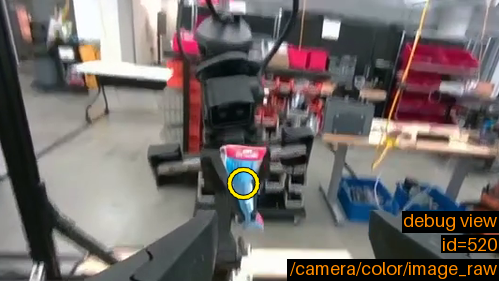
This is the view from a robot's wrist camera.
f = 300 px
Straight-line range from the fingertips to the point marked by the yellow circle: 0.185 meters.
